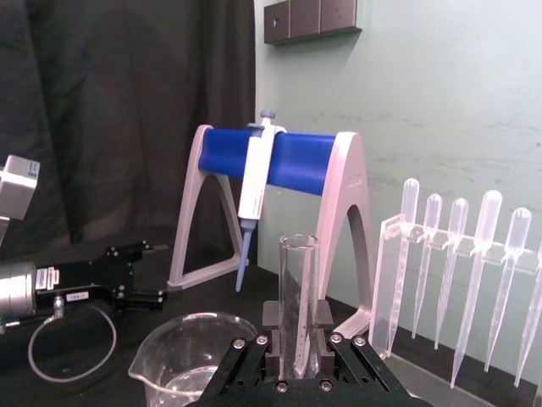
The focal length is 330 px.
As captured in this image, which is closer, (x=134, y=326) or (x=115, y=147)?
(x=134, y=326)

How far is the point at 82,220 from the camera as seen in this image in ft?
2.524

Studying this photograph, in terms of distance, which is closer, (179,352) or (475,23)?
(179,352)

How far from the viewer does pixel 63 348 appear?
1.398ft

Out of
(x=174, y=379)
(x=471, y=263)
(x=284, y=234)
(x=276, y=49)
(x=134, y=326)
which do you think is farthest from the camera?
(x=284, y=234)

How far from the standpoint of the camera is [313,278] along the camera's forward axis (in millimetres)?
139

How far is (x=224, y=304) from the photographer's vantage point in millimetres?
541

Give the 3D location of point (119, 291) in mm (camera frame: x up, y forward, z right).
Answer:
(-97, 370, -168)

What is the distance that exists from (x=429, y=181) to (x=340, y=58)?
13.50 inches

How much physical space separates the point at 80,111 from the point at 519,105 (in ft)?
2.788

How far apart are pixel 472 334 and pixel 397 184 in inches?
13.86

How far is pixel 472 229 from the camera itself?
658mm

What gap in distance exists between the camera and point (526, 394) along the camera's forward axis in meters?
0.377

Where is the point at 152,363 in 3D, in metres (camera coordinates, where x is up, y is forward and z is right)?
(-0.125, 0.260, -0.093)

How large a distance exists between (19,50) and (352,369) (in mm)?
766

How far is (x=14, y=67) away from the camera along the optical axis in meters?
0.606

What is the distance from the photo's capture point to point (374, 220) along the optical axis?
800 mm
